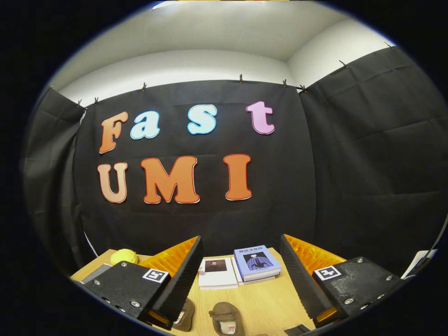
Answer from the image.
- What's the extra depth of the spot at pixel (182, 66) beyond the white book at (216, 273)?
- 747 mm.
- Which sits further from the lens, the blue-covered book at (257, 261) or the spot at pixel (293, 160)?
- The spot at pixel (293, 160).
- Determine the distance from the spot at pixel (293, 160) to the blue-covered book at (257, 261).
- 728 mm.
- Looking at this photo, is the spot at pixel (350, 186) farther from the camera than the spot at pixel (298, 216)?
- No.
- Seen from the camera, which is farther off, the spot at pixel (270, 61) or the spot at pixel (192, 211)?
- The spot at pixel (270, 61).
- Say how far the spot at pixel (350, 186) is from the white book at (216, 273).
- 872 mm.
